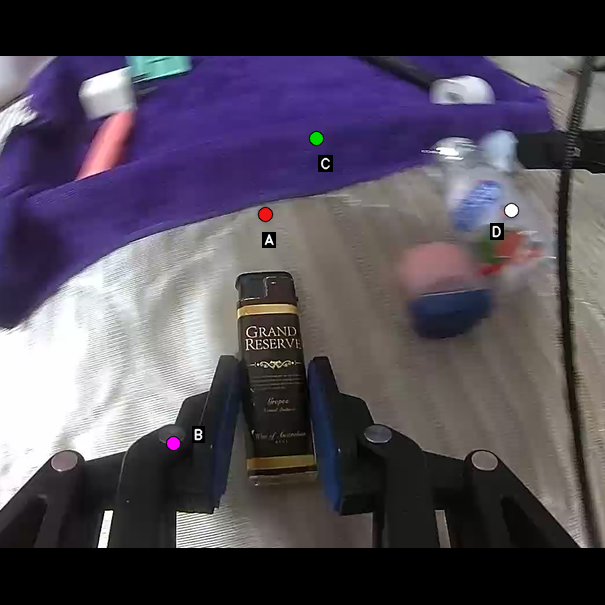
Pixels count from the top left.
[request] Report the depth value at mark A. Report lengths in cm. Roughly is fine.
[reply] 17 cm
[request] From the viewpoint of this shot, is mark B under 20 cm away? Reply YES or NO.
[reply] YES
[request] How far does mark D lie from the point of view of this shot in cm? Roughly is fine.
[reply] 14 cm
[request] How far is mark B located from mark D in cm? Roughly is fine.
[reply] 16 cm
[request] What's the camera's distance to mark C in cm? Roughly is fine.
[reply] 15 cm
